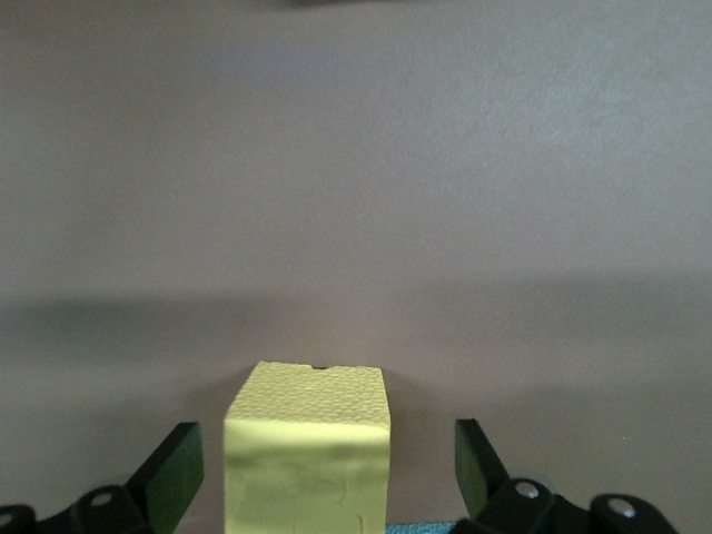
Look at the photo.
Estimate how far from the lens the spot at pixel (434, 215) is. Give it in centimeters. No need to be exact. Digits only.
20

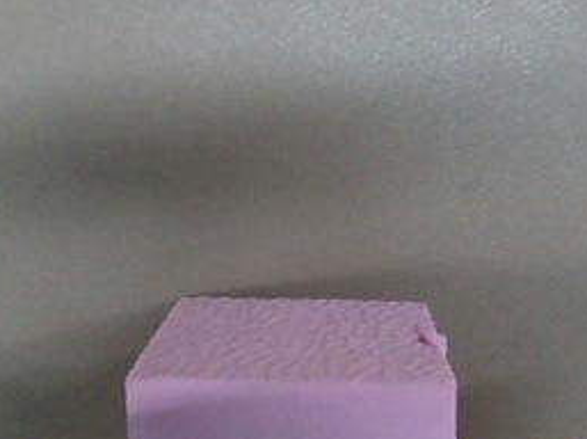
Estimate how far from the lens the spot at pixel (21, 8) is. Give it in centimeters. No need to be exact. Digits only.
21

